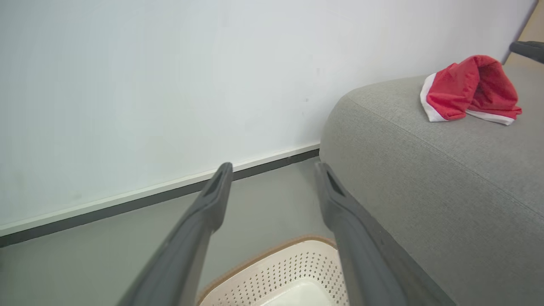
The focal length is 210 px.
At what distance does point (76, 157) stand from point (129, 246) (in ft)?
0.838

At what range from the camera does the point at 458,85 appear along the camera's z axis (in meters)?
0.374

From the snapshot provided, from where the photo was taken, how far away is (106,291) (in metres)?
0.439

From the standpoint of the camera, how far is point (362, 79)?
71.1cm

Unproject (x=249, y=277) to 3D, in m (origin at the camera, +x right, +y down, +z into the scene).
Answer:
(-0.047, 0.222, 0.389)

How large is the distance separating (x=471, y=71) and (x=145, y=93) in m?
0.655

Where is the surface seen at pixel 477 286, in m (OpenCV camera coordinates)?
(0.338, 0.208, 0.319)

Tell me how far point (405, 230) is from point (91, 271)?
0.725 m

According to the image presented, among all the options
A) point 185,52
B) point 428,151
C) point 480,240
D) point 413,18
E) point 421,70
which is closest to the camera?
point 480,240

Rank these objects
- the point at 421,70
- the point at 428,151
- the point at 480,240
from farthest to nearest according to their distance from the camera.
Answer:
1. the point at 421,70
2. the point at 428,151
3. the point at 480,240

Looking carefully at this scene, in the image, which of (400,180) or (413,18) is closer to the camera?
(400,180)

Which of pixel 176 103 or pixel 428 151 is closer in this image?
pixel 428 151

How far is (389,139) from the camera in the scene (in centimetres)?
42.7

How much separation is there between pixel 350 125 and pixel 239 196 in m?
0.395

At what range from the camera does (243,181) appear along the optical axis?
0.717 m

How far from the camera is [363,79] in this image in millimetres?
715

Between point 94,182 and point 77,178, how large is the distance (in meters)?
0.038

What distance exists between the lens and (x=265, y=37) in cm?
49.8

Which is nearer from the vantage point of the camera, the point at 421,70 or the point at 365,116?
the point at 365,116

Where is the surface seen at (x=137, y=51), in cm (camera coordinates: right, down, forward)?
(-27.8, -22.4, 40.5)

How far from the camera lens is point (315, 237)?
1.336 feet

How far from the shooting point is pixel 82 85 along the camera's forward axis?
395 mm

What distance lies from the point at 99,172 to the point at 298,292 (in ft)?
1.879
